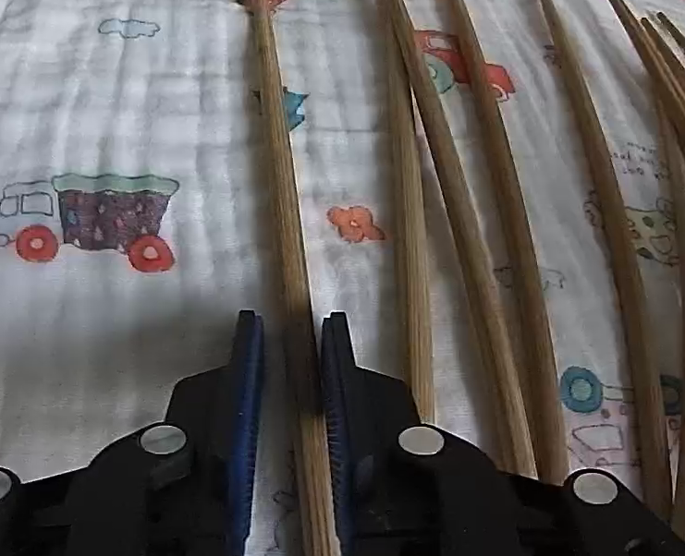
Input: Let me know the depth of the spot at (414, 485).
Output: 76 mm.
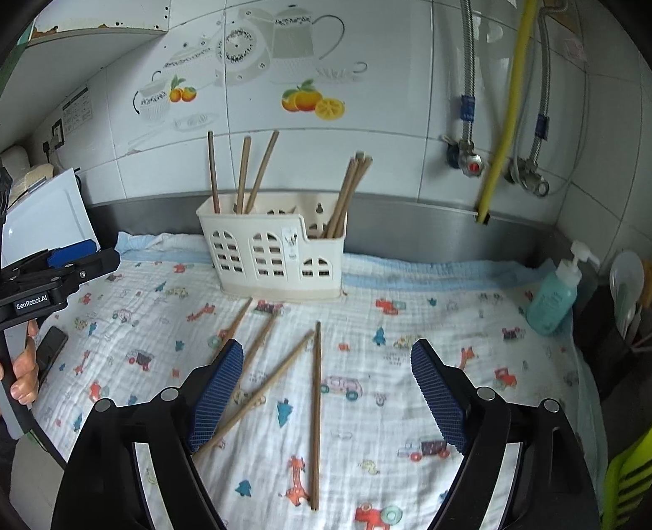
Input: Let me know the depth of the spot at (373, 134).
Output: 364 mm.
